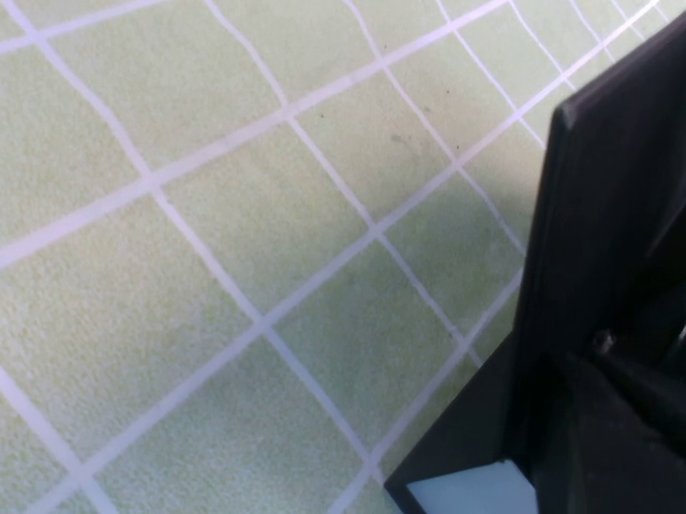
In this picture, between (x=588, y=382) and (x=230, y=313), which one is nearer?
(x=588, y=382)

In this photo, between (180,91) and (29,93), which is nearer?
(29,93)

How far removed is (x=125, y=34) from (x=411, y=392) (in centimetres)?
11.0

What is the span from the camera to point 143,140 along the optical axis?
14.5 cm

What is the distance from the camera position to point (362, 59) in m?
0.20

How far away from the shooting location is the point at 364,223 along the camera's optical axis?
0.565ft

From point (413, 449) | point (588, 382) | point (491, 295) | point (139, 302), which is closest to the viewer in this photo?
point (588, 382)

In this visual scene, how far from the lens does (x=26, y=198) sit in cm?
12.6

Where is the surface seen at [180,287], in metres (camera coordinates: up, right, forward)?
(-0.005, -0.033, 0.136)

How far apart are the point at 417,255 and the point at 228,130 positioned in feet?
0.20

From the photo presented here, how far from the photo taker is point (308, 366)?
0.14 metres

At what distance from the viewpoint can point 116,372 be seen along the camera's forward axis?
12.2 centimetres

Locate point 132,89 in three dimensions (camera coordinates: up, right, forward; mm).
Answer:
(40, -47, 149)

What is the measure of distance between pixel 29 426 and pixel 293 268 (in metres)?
0.07

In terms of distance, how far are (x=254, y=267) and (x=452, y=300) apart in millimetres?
61

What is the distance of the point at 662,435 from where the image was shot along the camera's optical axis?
0.09m

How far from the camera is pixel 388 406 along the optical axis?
153 mm

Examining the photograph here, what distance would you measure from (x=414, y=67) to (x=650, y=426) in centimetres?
15.1

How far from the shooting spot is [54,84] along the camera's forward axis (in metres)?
0.14

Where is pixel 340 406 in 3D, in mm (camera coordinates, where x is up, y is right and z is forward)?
(-32, 0, 145)

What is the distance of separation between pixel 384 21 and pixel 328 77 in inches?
1.55

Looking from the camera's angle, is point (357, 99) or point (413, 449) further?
point (357, 99)

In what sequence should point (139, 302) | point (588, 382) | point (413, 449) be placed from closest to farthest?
point (588, 382), point (139, 302), point (413, 449)
